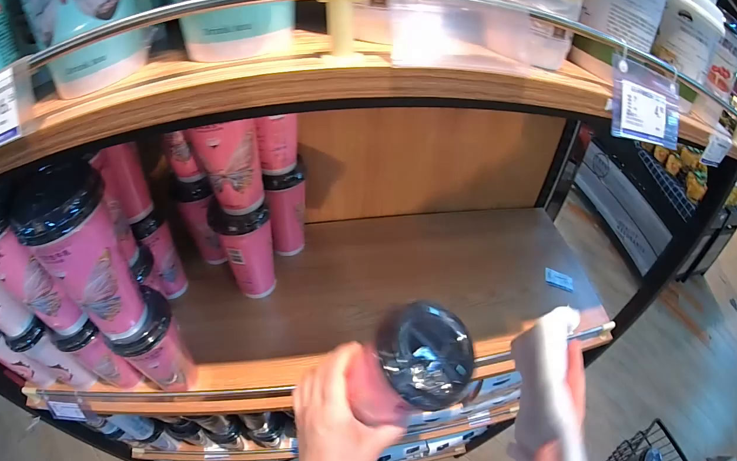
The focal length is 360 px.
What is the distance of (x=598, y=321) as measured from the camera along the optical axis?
1.922ft

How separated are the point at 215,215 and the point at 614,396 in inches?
104.04

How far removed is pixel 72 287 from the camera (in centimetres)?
22.6

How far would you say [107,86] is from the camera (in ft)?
0.507

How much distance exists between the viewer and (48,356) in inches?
12.50

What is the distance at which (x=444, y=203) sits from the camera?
0.741 metres

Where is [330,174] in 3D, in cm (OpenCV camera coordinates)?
(-6.5, -10.0, 64.1)

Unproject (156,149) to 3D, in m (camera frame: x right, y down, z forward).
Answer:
(-0.355, -0.150, 0.534)

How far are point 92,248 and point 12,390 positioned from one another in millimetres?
465

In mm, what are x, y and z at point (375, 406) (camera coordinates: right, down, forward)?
(10, 155, 294)

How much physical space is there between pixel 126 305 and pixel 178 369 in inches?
6.24

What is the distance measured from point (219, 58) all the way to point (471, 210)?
2.232 feet

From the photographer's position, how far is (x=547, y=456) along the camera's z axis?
7.46 inches

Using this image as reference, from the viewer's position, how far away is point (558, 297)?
62.7 centimetres

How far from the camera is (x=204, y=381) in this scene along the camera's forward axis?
1.464ft

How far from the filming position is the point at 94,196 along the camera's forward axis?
213 millimetres
